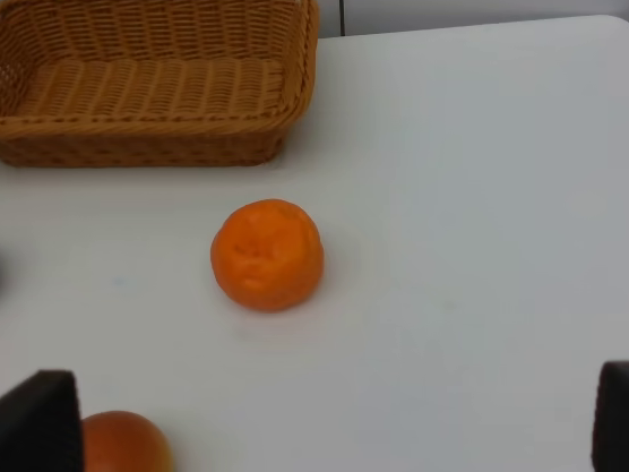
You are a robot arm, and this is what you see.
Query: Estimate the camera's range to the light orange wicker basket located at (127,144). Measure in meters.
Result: About 0.519 m.
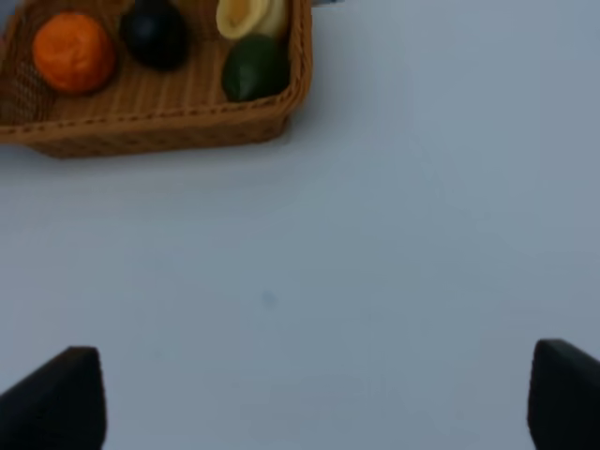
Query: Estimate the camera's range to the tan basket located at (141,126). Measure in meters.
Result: About 0.456 m.
